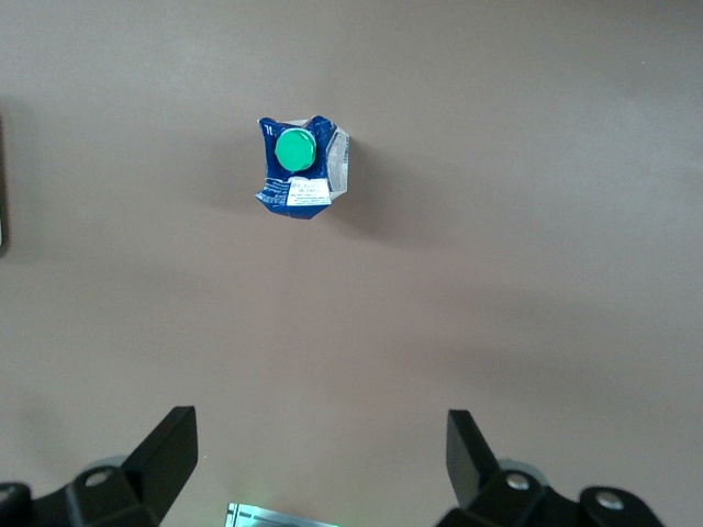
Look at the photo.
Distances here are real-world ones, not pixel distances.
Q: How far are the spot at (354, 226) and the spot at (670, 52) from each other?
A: 41.4 centimetres
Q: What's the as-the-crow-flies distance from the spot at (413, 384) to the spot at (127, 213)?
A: 45.1 centimetres
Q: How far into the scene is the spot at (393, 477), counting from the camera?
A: 63.6 centimetres
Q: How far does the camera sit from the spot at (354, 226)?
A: 54.6 centimetres
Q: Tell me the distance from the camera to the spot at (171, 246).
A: 56.5 centimetres
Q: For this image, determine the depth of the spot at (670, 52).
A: 48.0 centimetres
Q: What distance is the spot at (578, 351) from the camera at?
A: 57.2 centimetres
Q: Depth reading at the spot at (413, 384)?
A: 59.6 centimetres
